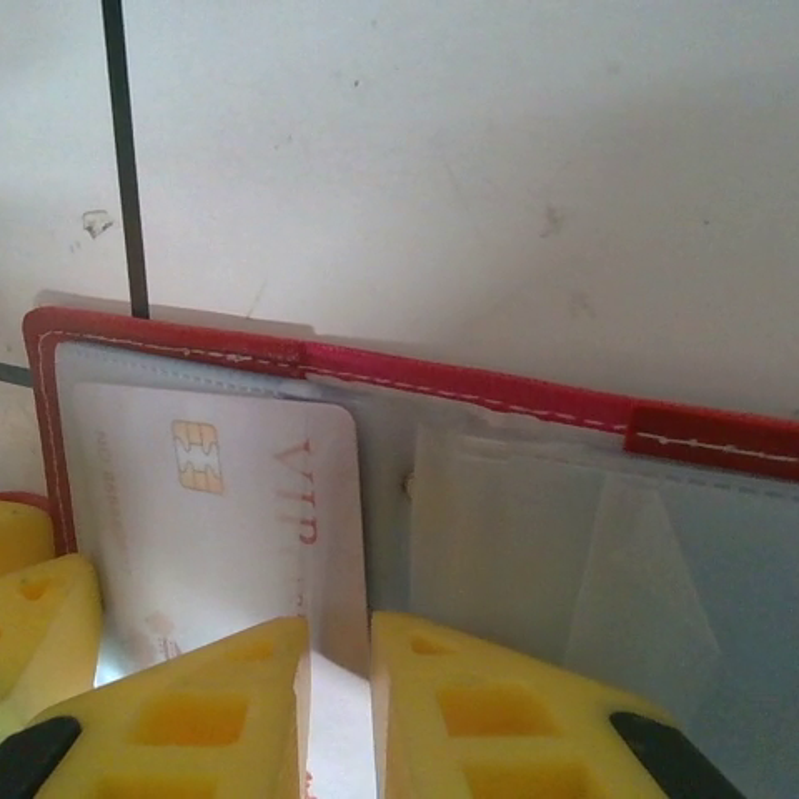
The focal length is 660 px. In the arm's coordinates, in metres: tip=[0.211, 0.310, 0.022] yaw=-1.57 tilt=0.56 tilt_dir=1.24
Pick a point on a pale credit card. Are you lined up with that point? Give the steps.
Pale credit card: pixel (228, 518)
Spot straight below the gripper: (348, 640)
Offset right in the image ≈ -0.020 m
Offset up in the image ≈ 0.014 m
Image right, in the arm's axes = (cos(yaw), sin(yaw)) = (cos(-1.57), sin(-1.57)) = (0.001, -1.000)
Image up, in the arm's axes = (-sin(yaw), cos(yaw)) = (1.000, 0.001)
Move = offset right × image right + offset up × image up = -0.020 × (0.001, -1.000) + 0.014 × (1.000, 0.001) = (0.014, 0.020) m
Goal = tip + move = (0.211, 0.310) + (0.014, 0.020) = (0.225, 0.330) m
Length of the move = √(0.014² + 0.020²) = 0.024 m
Lined up (within 0.02 m)? 0.024 ≥ 0.02, so no
